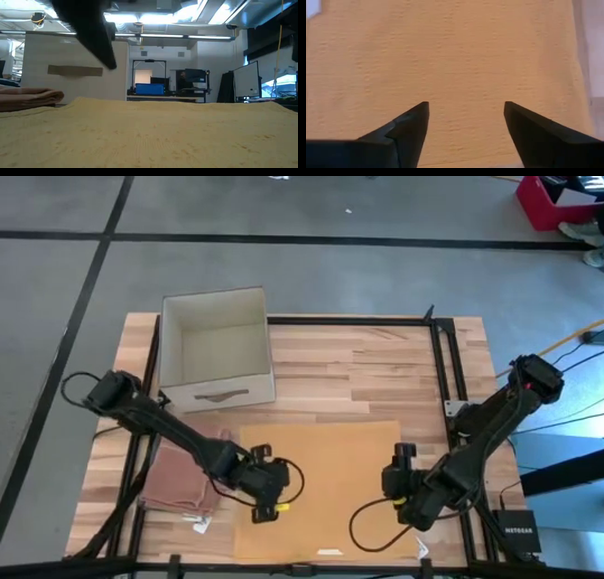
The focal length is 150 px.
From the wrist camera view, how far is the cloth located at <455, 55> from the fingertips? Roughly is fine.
About 116 mm from the cloth located at <455, 55>.
